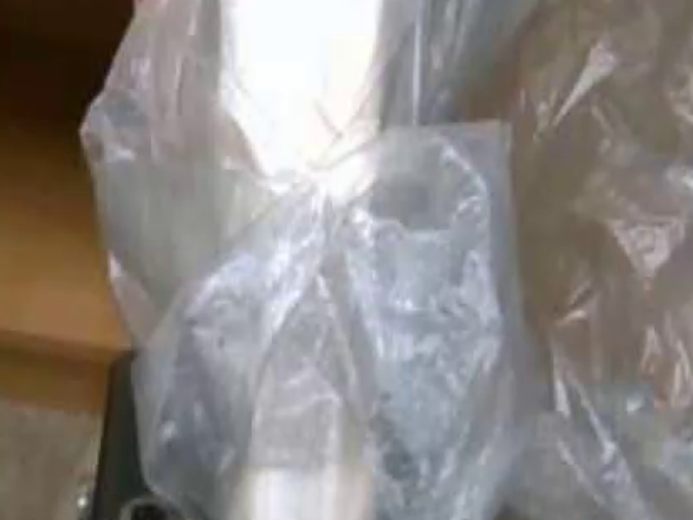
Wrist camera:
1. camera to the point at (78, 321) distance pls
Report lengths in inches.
21.9in
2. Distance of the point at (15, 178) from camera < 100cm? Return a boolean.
true
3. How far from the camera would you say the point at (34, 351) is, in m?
0.543m
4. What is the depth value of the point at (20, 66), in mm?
718mm
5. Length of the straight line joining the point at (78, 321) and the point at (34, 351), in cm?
3.5cm
